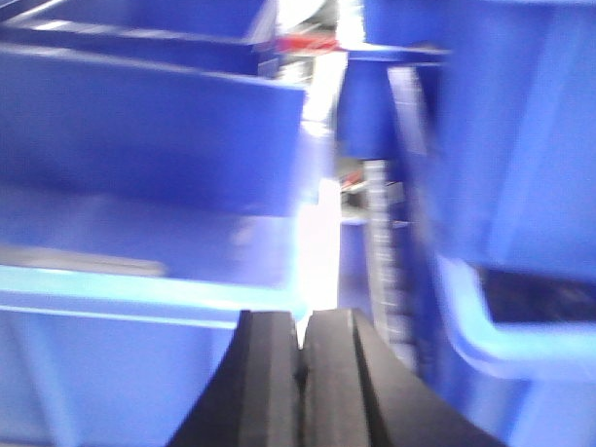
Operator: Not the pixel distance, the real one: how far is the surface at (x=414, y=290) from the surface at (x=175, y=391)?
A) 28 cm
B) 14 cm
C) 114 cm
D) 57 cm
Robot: A) 28 cm
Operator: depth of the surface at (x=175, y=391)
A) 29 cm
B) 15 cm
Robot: A) 29 cm
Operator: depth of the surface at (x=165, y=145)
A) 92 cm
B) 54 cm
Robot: B) 54 cm
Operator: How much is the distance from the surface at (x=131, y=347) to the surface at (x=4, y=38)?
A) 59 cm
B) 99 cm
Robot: A) 59 cm
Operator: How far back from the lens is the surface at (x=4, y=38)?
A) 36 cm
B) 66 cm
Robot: B) 66 cm
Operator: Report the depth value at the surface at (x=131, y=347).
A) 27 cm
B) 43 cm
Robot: A) 27 cm
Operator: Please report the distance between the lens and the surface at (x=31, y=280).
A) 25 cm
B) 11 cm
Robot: A) 25 cm
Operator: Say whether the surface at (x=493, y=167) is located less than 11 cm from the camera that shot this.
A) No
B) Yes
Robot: A) No
